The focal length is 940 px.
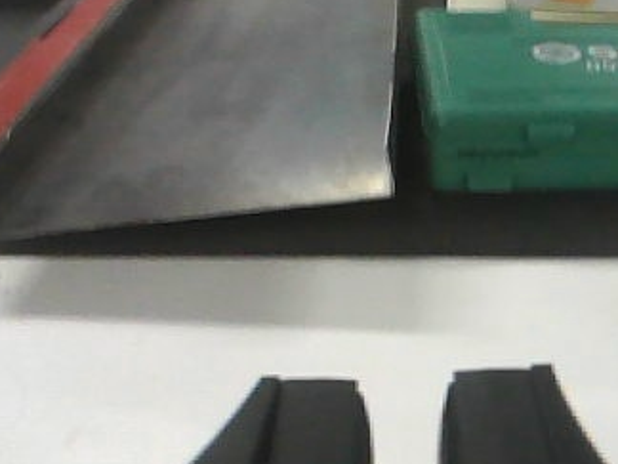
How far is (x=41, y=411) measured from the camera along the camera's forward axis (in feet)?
1.973

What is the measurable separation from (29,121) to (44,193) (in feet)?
0.300

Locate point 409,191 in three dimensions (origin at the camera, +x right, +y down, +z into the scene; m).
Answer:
(0.080, -0.032, 0.743)

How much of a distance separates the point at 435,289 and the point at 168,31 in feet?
1.621

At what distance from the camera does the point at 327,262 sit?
72.8cm

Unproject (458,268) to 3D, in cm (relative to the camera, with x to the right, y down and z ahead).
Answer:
(11.4, 2.8, 71.1)

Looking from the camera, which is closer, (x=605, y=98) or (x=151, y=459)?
(x=151, y=459)

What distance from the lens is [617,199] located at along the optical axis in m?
0.725

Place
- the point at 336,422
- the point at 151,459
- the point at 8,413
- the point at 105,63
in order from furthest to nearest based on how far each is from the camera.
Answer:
1. the point at 105,63
2. the point at 8,413
3. the point at 151,459
4. the point at 336,422

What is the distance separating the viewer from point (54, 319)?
2.231ft

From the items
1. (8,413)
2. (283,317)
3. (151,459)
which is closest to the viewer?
(151,459)

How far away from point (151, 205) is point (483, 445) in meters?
0.592

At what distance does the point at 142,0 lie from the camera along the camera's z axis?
3.556 feet

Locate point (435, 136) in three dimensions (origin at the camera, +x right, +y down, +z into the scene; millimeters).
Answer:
(97, -73, 709)

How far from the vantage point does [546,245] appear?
717 millimetres

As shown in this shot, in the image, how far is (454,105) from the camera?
70.7 centimetres

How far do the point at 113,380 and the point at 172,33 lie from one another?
0.508 m

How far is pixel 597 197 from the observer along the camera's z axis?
0.727 meters

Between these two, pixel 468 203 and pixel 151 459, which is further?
pixel 468 203

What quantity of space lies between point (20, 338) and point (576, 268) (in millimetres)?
402

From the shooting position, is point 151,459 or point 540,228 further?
point 540,228

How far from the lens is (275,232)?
0.743 m

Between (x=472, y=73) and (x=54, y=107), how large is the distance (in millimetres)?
357
